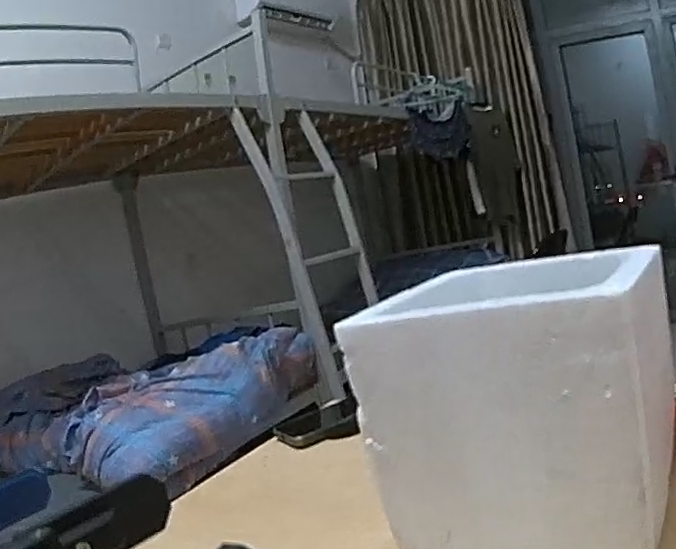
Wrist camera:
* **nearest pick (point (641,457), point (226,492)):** point (641,457)
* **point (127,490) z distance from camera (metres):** 0.16
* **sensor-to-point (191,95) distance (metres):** 1.90
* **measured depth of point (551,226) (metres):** 3.72
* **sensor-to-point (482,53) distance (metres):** 3.80
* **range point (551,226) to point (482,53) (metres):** 1.25
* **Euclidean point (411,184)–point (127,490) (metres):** 4.20
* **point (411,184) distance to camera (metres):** 4.27
